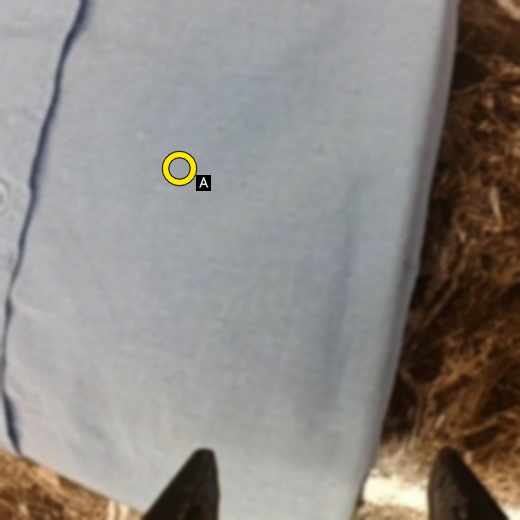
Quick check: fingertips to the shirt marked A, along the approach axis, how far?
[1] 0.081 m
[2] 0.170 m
[1]
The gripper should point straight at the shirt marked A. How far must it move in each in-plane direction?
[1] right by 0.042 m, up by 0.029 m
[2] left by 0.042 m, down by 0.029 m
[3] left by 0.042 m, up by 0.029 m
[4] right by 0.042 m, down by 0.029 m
[3]
